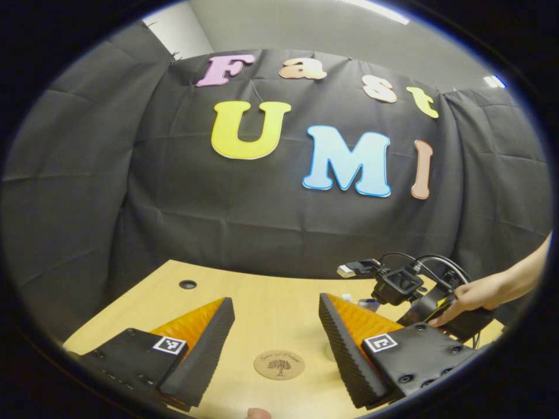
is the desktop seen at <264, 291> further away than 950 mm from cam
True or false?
False
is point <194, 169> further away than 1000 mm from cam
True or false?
False
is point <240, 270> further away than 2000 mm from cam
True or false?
False
